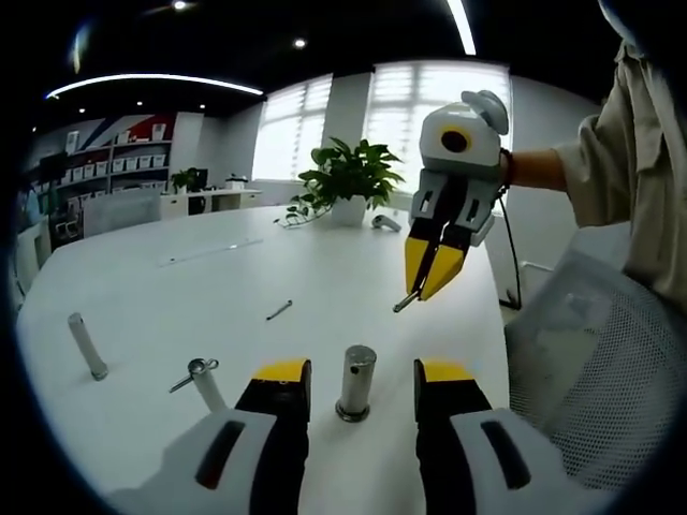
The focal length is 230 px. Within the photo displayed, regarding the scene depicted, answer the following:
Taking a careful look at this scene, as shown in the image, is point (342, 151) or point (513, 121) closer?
point (342, 151)

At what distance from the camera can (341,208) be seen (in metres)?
0.85

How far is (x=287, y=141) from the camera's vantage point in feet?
10.58

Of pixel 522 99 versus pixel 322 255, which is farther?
pixel 522 99

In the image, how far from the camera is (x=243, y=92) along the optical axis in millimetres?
3163

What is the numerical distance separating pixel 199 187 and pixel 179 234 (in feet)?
10.07

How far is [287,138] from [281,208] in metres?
2.72

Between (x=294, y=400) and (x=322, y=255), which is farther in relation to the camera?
(x=322, y=255)

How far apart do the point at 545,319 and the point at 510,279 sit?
7.385 feet

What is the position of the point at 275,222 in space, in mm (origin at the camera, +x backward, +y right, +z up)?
(-732, -286, 133)

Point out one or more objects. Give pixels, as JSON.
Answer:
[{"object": "mesh chair", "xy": [601, 353]}]

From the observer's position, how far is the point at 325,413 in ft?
0.48

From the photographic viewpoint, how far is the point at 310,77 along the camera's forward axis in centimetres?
268.9

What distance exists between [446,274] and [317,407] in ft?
0.48

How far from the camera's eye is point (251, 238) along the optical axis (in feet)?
1.88

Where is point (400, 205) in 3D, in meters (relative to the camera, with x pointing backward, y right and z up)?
(-2.472, 0.469, 0.630)

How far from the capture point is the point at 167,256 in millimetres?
370

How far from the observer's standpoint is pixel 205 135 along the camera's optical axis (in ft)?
12.27
